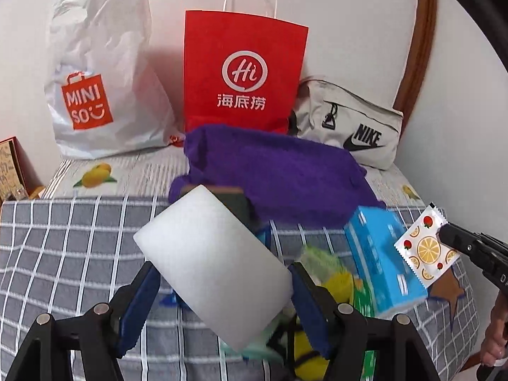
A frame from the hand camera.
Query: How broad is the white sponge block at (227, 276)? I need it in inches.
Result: 1.8 in
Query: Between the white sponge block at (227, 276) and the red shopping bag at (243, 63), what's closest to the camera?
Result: The white sponge block
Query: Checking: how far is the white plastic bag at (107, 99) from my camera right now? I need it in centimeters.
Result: 27.2 cm
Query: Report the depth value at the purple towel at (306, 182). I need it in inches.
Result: 14.9 in
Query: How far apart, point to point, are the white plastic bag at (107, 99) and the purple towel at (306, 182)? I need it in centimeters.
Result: 37.0 cm
